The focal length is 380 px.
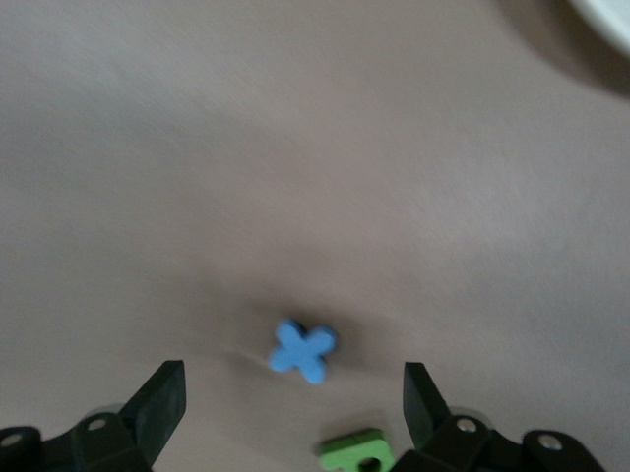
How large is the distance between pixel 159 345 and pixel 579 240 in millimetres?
190

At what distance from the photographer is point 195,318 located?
17.0 centimetres

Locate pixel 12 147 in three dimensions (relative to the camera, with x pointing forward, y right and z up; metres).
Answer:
(0.160, -0.129, 0.039)

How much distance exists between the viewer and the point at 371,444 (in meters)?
0.170

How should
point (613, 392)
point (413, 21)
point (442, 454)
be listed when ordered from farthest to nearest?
point (613, 392), point (413, 21), point (442, 454)

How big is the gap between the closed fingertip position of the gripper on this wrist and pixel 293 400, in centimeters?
1.6

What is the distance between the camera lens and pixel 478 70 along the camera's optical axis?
15.2cm

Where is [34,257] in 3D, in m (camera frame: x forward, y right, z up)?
(0.167, -0.125, -0.007)

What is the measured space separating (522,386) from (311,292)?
0.345 feet

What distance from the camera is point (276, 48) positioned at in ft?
0.499

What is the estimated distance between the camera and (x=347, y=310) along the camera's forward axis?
6.62 inches

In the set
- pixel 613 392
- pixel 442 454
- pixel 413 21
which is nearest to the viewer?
pixel 442 454

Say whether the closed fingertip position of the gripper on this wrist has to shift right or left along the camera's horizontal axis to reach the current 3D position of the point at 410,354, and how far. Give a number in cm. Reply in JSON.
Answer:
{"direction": "right", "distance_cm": 5.2}

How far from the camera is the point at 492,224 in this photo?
161 millimetres

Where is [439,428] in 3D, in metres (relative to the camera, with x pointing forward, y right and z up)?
(0.109, 0.035, -0.054)

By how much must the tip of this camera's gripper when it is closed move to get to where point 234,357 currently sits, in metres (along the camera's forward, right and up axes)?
(0.008, -0.027, 0.009)

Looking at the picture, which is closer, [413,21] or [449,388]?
[413,21]

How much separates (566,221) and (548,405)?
0.085m

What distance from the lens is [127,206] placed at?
0.533 feet

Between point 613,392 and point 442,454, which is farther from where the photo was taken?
point 613,392

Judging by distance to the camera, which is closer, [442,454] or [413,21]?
[442,454]

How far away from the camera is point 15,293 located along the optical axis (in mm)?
169

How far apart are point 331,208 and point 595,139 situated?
0.112m

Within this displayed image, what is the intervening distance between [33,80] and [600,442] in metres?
0.295

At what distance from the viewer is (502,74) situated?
152 millimetres

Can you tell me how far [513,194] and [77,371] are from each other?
209 mm

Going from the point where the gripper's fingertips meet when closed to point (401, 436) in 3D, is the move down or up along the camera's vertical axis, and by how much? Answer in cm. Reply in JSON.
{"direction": "down", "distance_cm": 2.9}
